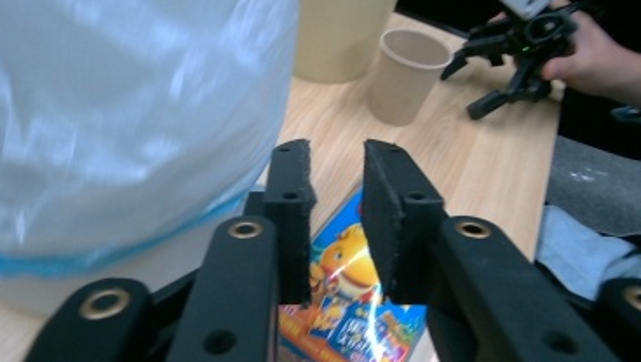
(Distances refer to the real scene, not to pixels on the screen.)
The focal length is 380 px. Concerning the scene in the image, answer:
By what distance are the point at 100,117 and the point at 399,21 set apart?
57.8 cm

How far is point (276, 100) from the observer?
0.503ft

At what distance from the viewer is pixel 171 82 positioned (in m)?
0.10

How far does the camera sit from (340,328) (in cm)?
22.0

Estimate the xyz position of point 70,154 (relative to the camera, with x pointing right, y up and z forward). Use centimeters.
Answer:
(-6.3, 0.7, 9.3)

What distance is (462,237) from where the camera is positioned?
7.5 centimetres

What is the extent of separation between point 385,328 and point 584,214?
1.39 m

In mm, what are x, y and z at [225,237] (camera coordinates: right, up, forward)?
(-19, -11, 75)

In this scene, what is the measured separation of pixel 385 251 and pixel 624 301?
0.05 meters

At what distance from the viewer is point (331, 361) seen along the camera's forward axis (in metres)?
0.21

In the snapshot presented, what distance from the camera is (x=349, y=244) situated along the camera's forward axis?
0.835 feet

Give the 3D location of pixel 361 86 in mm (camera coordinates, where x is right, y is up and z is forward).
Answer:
(50, 116, 466)

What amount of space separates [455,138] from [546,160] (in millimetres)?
103

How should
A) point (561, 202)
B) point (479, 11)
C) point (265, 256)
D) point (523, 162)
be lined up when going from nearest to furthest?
point (265, 256)
point (523, 162)
point (479, 11)
point (561, 202)

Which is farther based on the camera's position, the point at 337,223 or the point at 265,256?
the point at 337,223

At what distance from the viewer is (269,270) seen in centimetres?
6.6

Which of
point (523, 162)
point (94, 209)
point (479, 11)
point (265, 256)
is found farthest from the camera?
point (479, 11)

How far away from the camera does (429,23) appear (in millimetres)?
596

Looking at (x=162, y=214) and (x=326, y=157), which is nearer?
(x=162, y=214)

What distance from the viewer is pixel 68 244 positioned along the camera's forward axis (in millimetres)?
108

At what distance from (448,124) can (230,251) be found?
1.356 feet

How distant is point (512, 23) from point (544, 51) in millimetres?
46

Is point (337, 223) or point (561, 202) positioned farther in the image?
point (561, 202)
